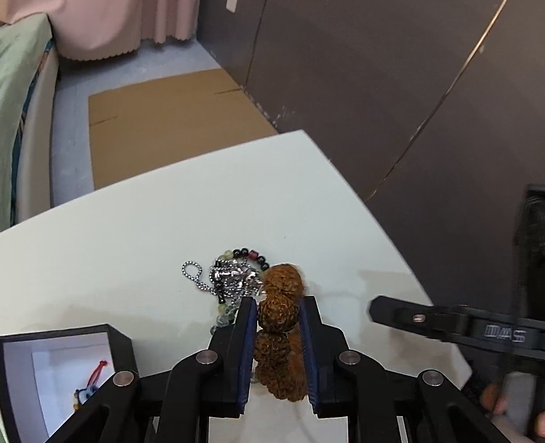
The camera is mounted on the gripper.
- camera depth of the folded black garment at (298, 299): folded black garment not found
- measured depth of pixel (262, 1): 31 inches
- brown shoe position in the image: brown shoe not found
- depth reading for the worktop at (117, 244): 9 inches
